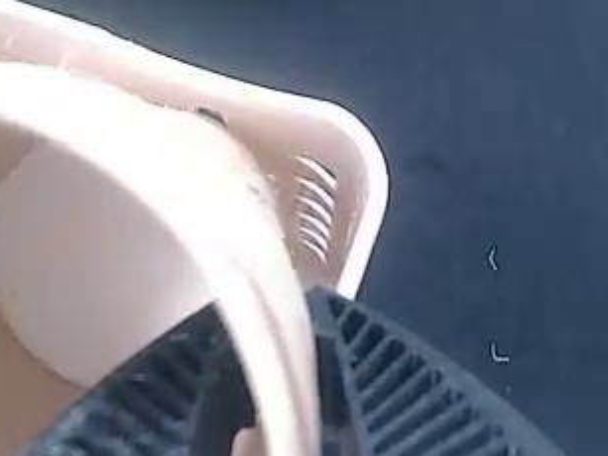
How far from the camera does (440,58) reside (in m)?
0.346

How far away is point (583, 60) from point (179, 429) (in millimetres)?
290

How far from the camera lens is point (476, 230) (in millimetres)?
326

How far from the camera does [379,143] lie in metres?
0.335

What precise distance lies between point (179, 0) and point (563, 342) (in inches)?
7.70

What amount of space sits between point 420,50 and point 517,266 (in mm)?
94

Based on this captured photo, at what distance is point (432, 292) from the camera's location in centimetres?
31.8

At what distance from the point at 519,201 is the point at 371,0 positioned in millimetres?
100

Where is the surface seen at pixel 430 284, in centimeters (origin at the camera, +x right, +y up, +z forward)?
(4.6, -2.0, 31.9)

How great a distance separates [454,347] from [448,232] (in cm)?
4.2

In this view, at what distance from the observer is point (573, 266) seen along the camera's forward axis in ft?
1.058

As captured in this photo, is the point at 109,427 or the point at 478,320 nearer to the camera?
the point at 109,427

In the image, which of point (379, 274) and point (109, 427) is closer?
point (109, 427)

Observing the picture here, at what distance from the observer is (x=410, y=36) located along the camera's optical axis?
349 millimetres

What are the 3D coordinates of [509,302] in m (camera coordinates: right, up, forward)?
(0.074, -0.027, 0.318)

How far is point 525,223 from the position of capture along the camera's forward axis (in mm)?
327

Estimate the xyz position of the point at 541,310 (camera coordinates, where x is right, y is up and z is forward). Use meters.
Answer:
(0.086, -0.030, 0.318)

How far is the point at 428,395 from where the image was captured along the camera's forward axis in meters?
0.104

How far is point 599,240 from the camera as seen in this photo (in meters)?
0.325

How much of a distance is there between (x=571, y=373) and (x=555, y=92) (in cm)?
10.9
